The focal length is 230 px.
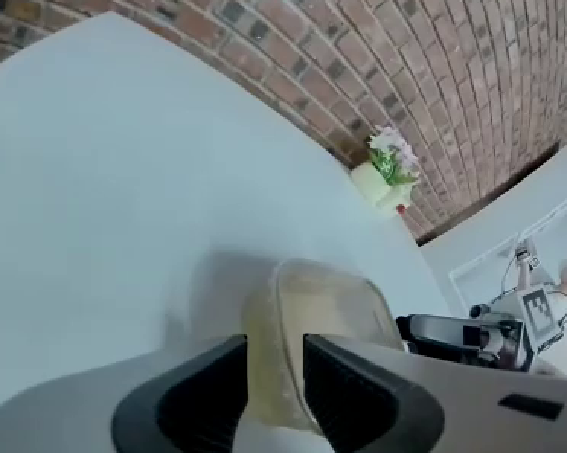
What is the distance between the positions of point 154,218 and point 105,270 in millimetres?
56

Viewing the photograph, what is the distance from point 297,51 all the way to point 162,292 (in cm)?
52.2

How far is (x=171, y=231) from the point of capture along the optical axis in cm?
16.9

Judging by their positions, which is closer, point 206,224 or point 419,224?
point 206,224

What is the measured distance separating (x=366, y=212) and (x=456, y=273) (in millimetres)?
1186

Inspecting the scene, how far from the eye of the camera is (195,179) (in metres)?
0.219

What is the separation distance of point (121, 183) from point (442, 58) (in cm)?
76.8

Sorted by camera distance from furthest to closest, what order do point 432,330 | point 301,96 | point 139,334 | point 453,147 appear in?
point 453,147 → point 301,96 → point 432,330 → point 139,334

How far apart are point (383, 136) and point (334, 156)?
172 millimetres

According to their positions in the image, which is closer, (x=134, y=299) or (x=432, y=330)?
(x=134, y=299)

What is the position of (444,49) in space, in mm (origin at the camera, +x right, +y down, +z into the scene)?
(429, -470, 445)

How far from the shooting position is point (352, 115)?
0.587 metres

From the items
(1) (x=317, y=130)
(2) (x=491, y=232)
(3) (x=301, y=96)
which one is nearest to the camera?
(3) (x=301, y=96)

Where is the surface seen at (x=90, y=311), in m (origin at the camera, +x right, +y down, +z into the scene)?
(-0.106, 0.047, 0.100)

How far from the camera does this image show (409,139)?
2.292ft

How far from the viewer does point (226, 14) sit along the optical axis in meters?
0.335

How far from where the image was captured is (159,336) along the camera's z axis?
4.80 inches

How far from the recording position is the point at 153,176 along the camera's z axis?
0.596ft

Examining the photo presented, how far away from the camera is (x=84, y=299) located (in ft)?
0.332

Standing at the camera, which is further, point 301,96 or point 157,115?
point 301,96

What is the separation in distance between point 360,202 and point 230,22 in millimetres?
516

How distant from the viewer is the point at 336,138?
643mm

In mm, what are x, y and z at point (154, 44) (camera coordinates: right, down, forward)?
(-219, -308, 298)
